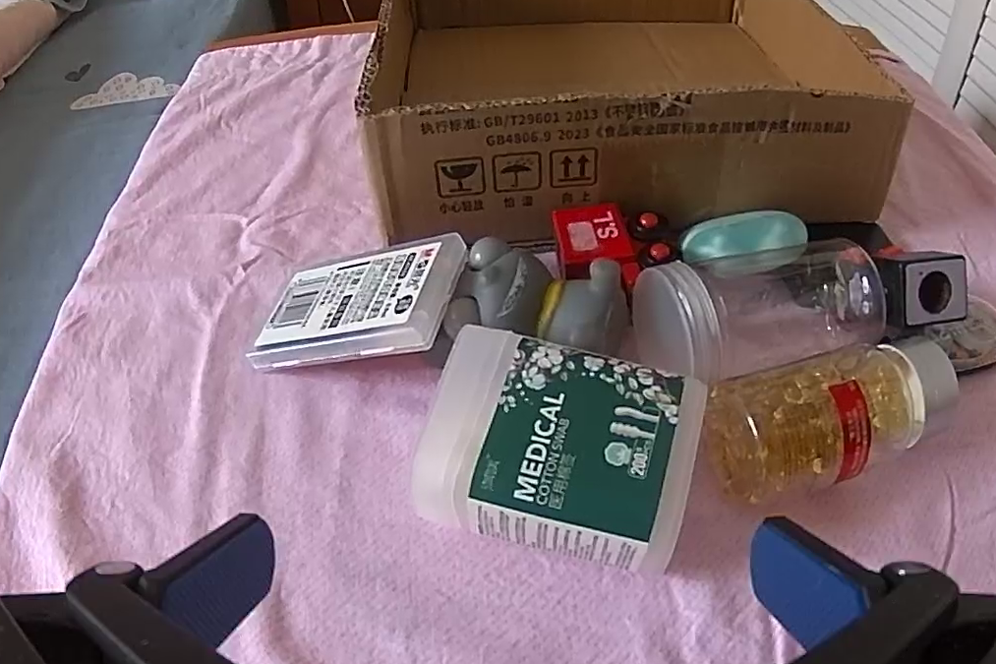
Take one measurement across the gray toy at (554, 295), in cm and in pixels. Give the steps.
True size ≈ 6.2 cm
Edge pixels: (453, 300), (623, 292)
Size in the image = sqrt((623 - 453)^2 + (300 - 292)^2) = 170 px
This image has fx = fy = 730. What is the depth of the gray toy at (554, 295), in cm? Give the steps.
Distance from the camera = focal length * true size / size in the image = 730 * 6.2 / 170 = 26.6 cm
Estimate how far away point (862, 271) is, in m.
0.262
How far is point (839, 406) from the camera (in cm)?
22.0
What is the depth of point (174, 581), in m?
0.097
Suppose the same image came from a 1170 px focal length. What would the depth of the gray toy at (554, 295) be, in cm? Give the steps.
Distance from the camera = focal length * true size / size in the image = 1170 * 6.2 / 170 = 42.7 cm
